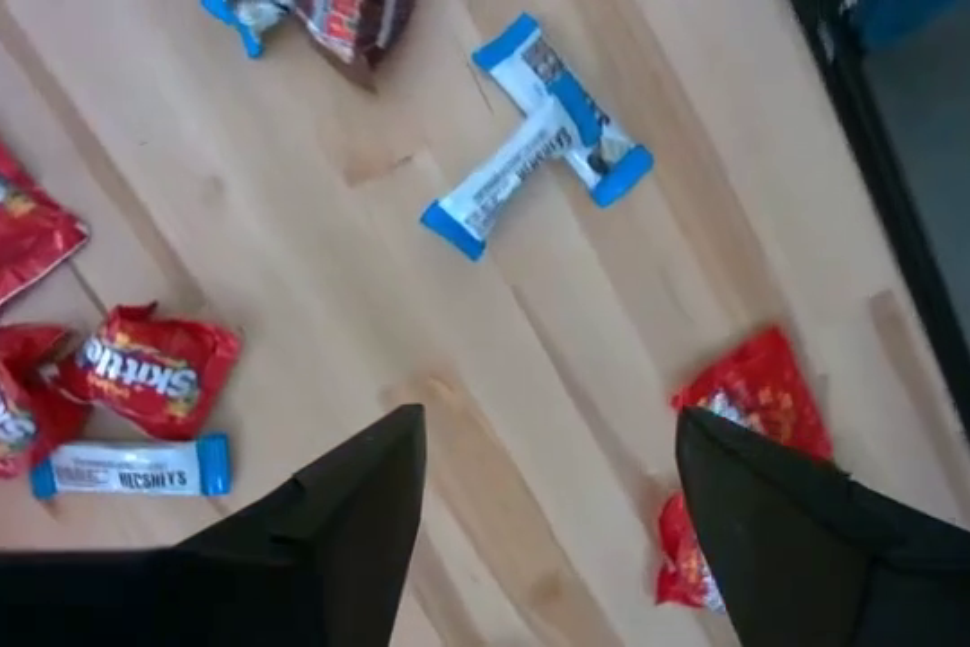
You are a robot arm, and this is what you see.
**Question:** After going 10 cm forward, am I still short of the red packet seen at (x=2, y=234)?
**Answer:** yes

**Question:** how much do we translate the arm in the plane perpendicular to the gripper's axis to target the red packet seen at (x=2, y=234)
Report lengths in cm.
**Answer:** left: 23.6 cm; up: 0.7 cm

